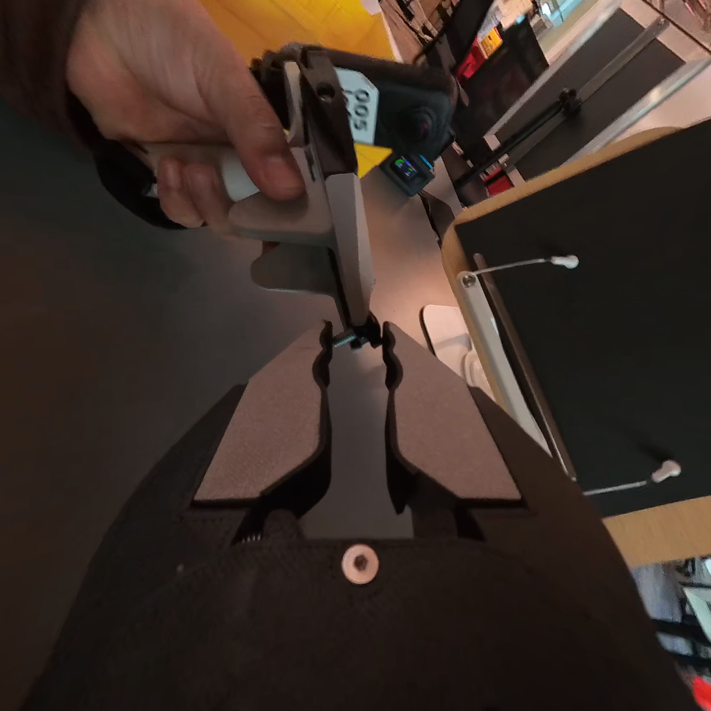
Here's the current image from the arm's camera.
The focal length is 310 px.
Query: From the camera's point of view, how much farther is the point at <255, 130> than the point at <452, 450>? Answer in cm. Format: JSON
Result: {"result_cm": 5.8}
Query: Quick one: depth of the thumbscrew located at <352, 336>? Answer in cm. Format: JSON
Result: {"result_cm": 13.9}
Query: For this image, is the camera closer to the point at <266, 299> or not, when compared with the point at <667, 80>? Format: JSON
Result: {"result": true}
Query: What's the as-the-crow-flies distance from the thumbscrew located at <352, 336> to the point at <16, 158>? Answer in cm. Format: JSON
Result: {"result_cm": 20.7}
